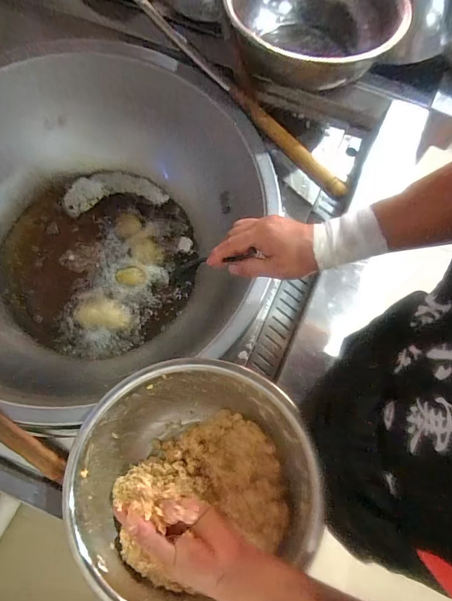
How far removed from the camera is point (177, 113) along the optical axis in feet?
2.88

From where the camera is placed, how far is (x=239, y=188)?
2.840 feet

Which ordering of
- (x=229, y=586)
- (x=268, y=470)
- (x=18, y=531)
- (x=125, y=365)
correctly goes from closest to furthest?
(x=229, y=586), (x=268, y=470), (x=125, y=365), (x=18, y=531)

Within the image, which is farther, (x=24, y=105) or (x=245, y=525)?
(x=24, y=105)

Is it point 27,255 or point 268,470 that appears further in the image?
point 27,255

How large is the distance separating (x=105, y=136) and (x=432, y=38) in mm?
711

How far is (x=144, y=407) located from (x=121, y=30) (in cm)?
86.0

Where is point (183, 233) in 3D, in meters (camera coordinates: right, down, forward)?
(-0.102, -0.143, 0.954)

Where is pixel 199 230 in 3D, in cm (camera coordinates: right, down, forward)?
(-6.5, -14.6, 94.3)

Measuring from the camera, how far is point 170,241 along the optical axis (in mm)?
937

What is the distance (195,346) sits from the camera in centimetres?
75.9

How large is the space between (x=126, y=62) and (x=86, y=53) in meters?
0.08

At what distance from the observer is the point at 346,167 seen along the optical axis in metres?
0.90

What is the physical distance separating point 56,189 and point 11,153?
0.371 ft

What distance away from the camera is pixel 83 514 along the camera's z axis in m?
0.50

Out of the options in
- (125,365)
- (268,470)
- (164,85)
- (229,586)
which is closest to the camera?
(229,586)

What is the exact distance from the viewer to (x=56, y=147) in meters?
0.96

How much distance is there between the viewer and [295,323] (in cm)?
75.7

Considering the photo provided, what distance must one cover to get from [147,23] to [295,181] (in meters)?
0.48

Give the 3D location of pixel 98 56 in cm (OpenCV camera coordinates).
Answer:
(-27.2, -49.0, 91.4)

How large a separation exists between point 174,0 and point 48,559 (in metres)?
1.74

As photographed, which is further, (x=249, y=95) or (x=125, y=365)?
(x=249, y=95)

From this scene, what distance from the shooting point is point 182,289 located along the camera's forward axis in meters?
0.90
